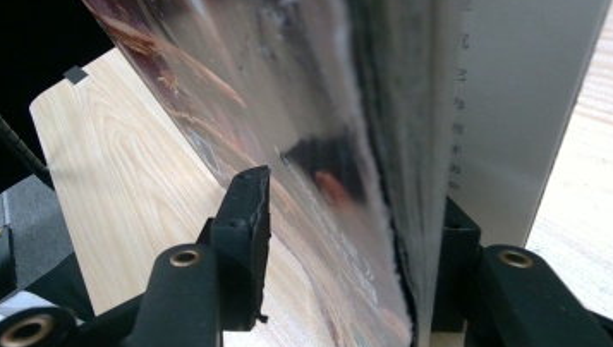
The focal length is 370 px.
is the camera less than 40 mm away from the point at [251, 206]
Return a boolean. False
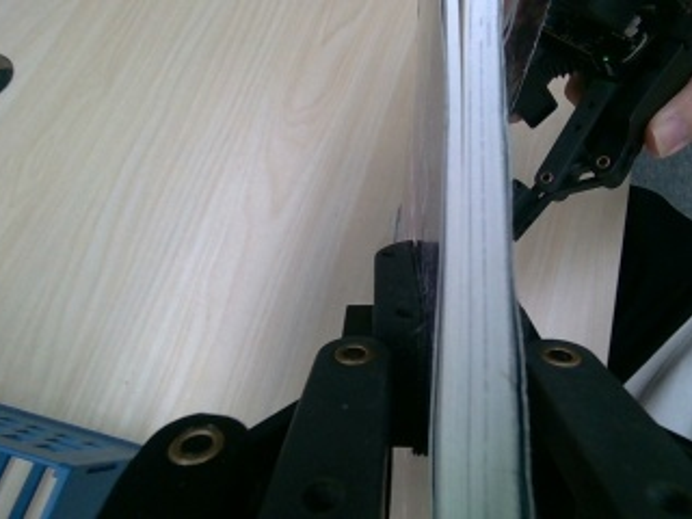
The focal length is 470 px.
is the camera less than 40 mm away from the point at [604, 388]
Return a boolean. False
